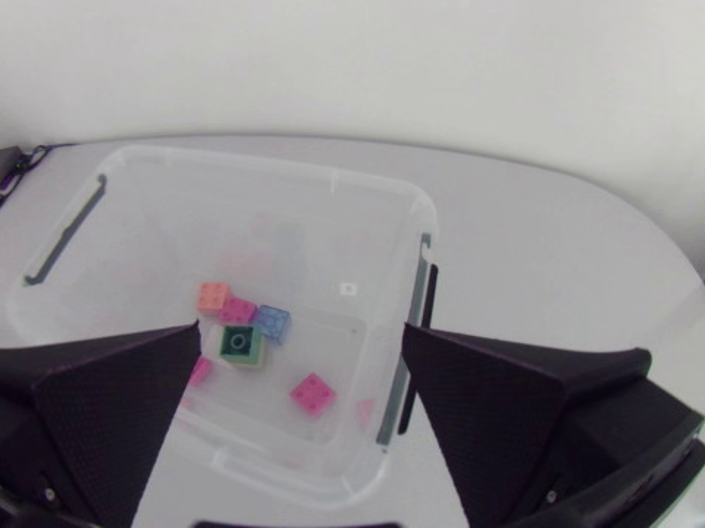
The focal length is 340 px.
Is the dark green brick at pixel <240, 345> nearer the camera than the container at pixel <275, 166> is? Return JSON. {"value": false}
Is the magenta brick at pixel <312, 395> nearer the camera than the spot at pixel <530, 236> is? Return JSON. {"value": true}
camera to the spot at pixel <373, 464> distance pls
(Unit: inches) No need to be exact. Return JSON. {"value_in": 5}
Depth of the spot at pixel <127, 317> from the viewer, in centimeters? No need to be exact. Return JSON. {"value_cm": 29}
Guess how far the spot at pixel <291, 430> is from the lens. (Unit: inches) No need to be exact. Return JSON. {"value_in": 11}
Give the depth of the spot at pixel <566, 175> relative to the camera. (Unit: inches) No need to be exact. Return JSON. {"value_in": 19}
